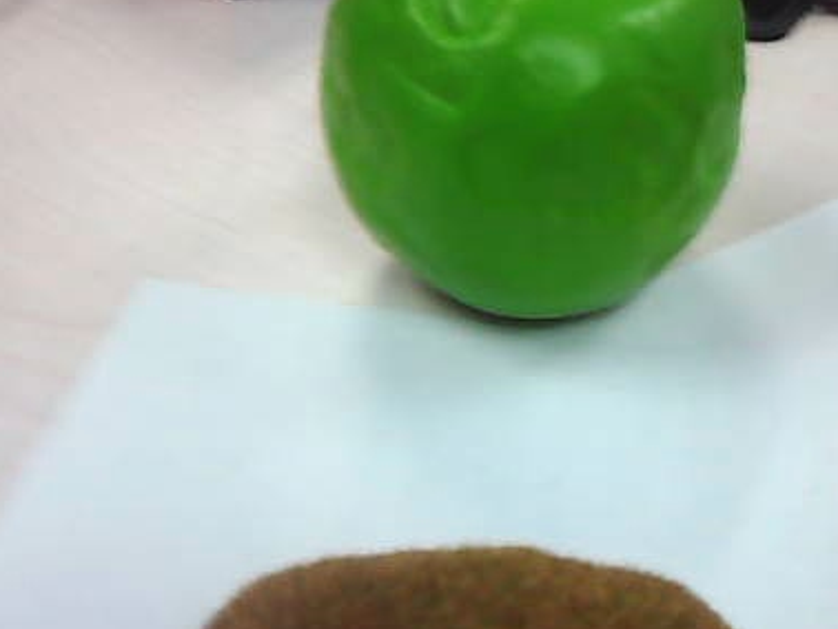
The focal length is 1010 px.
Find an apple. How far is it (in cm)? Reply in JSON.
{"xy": [537, 56], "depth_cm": 15.3}
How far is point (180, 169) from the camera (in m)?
0.23
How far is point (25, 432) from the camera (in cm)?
17.5
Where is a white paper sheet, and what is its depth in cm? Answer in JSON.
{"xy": [823, 430], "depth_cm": 18.6}
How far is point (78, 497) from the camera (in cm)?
16.7
